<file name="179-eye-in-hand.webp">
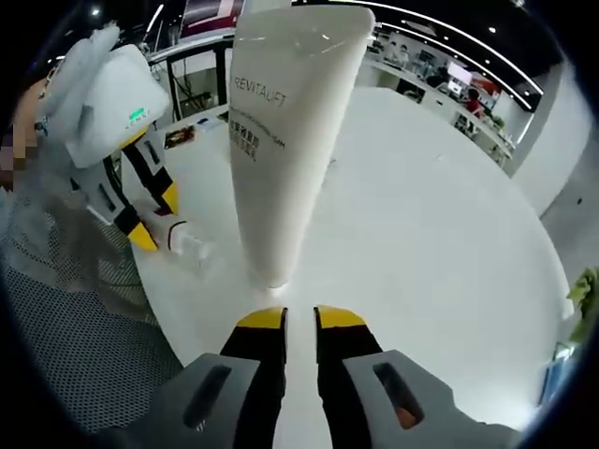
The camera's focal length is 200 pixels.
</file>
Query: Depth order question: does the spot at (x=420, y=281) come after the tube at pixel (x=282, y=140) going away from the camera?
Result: yep
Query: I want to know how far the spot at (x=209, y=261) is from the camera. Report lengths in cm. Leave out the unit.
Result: 17.8
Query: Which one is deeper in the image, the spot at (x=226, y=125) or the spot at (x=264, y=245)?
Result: spot at (x=226, y=125)
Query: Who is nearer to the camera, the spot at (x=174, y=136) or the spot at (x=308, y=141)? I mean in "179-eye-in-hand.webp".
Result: spot at (x=308, y=141)
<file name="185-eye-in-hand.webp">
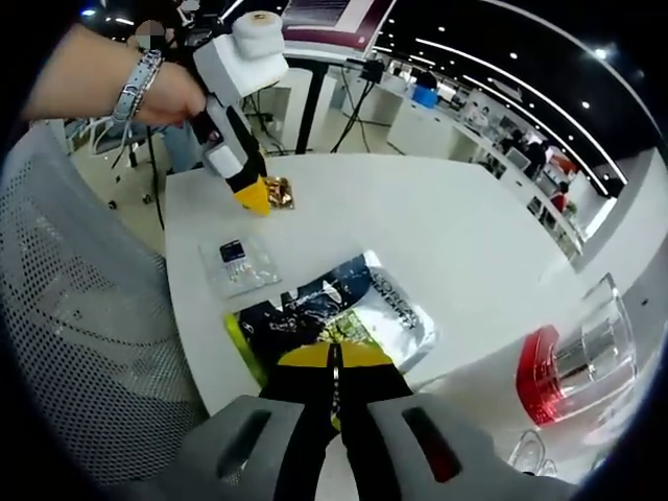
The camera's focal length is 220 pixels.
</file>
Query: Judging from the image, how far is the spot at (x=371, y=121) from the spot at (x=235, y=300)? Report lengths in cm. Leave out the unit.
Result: 373.9
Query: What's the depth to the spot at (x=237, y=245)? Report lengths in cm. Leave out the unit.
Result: 19.8
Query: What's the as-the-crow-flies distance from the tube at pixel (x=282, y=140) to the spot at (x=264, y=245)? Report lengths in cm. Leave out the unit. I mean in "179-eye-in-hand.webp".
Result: 5.9
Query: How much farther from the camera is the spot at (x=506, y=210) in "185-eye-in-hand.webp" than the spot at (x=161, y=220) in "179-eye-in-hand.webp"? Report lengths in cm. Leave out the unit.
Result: 36.6
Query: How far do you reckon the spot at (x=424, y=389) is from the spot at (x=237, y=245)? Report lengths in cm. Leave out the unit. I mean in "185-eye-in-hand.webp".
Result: 21.6
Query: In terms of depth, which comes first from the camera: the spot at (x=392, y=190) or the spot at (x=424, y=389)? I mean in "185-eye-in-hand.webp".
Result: spot at (x=424, y=389)
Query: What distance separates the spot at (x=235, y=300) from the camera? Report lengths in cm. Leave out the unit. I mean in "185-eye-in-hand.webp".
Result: 16.4
